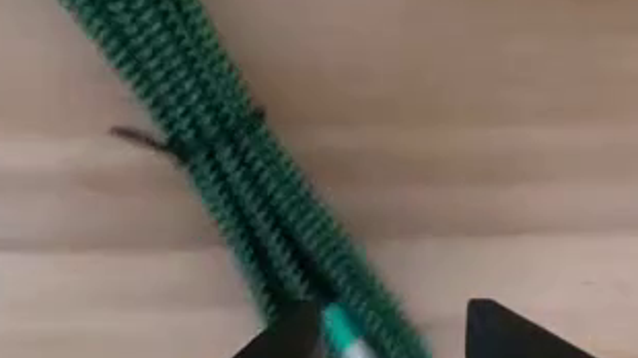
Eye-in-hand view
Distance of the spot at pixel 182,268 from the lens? Close to 15.6 centimetres.
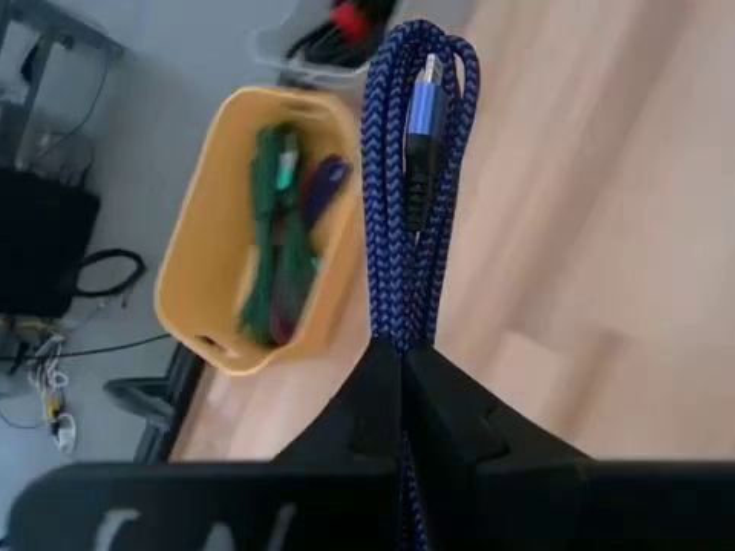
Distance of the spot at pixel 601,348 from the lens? Close to 30.6 centimetres.
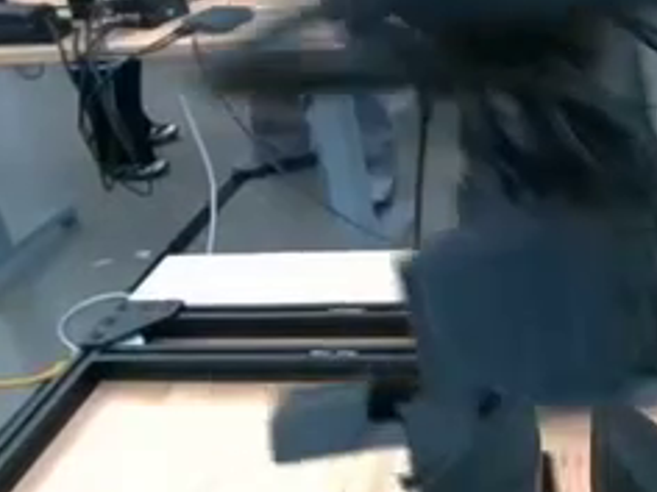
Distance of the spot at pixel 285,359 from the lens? Close to 65.7 centimetres.
